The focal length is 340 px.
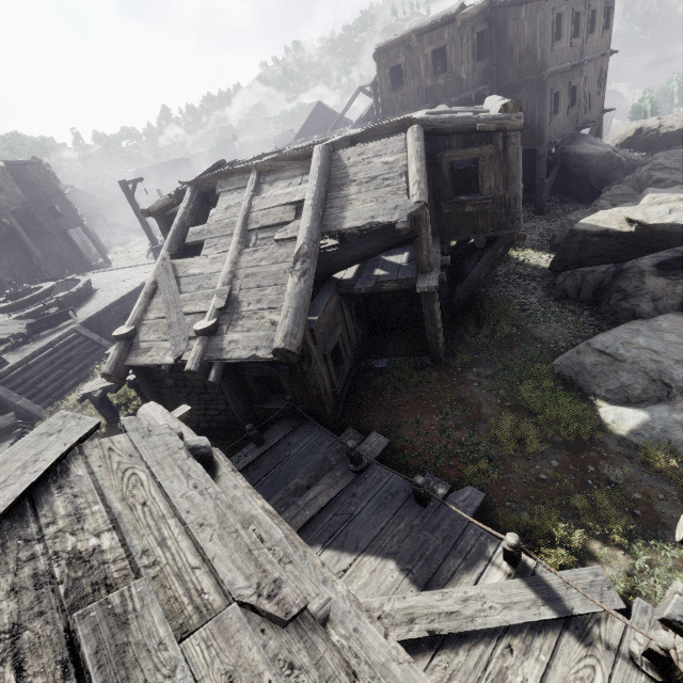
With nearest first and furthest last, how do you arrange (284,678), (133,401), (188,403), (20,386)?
(284,678)
(188,403)
(133,401)
(20,386)

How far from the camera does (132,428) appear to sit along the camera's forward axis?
136 inches

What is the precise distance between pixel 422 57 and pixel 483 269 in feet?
39.0

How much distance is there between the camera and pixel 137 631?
74.8 inches

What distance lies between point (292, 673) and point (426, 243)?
7516 mm

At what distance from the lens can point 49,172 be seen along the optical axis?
30.6 m

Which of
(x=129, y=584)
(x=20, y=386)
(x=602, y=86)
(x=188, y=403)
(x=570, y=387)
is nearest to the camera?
(x=129, y=584)

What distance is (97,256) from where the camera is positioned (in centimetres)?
4119

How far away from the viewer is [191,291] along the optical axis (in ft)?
28.1

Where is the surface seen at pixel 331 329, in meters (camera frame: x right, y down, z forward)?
(-0.26, -0.31, 8.65)

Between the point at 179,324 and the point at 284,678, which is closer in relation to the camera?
the point at 284,678

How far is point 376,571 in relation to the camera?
5305mm

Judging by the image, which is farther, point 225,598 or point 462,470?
point 462,470

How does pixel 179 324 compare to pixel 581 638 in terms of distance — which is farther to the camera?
pixel 179 324

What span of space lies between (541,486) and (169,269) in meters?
9.77

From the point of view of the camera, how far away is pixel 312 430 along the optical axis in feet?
27.0

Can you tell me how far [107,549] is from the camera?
236 centimetres

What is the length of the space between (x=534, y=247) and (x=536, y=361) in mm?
8017

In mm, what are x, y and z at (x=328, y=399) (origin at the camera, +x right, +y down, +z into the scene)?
(-316, 1380, 8102)

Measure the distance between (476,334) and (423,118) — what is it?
5974mm

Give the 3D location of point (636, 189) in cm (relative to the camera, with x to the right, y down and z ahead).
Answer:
(1198, -618, 1387)

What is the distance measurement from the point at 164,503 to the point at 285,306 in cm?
451

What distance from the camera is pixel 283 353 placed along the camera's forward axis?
6.55 meters
